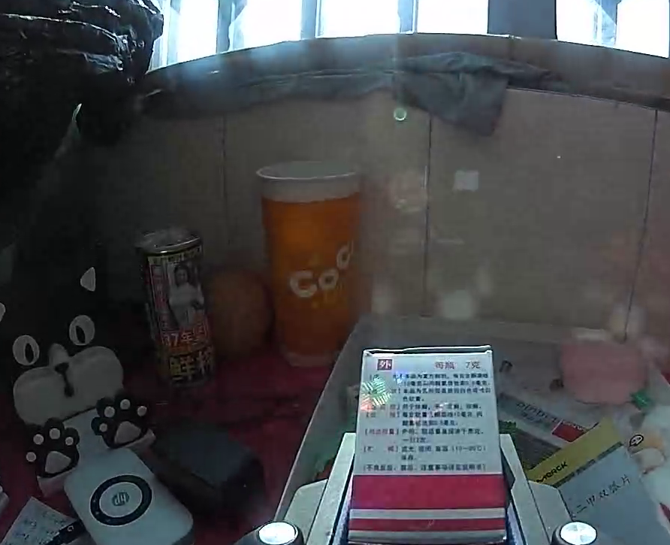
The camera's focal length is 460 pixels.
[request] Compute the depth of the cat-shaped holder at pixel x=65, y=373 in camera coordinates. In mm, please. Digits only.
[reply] 312
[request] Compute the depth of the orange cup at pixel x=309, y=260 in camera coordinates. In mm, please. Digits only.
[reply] 361
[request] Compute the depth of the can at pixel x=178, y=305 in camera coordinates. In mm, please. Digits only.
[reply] 327
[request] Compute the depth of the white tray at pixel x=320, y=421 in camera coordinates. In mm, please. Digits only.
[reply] 274
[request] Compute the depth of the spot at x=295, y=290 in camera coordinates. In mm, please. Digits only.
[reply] 373
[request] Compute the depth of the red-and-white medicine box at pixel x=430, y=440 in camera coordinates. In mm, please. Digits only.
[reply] 91
